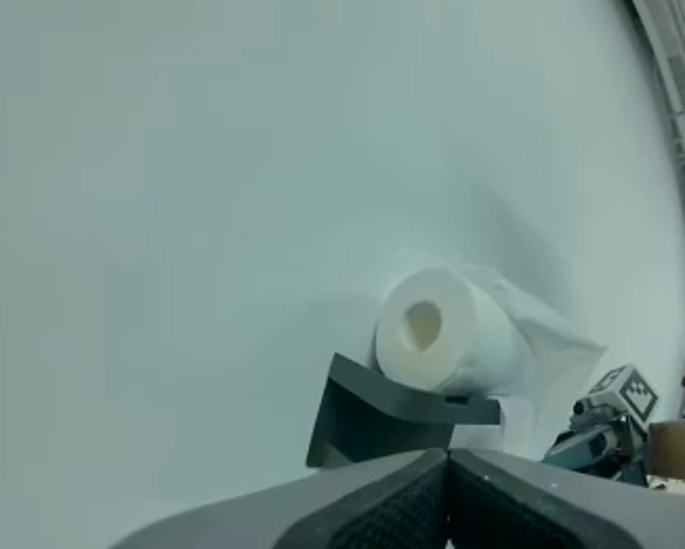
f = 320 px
Prompt: I need to know: is the roll at (444, 333) nearer the camera than point (362, 198) is? Write 1 for yes and 0 for no.
Response: 1

Prompt: Quick check: how far is the roll at (444, 333) from point (429, 301) in centimeters? Just the number.
Response: 2.9

Prompt: Check which of point (209, 316) and point (438, 68) is farther from the camera.
Response: point (438, 68)

Prompt: Can you estimate how far point (362, 198) is from point (267, 369) in centimeters? Just the number.
Response: 15.1

Prompt: Judging from the image, how far is point (438, 68) from point (301, 516) in centimeters? Just the number.
Response: 38.5

Prompt: Estimate depth: point (301, 516). In centimeters, please. Just the number.
Response: 6.7

Prompt: Work out which of point (507, 217) and point (267, 369) is closer to the camera.
Response: point (267, 369)

Prompt: Work out how far point (209, 316) is from point (507, 217). In centimeters, please. Just the number.
Response: 34.5

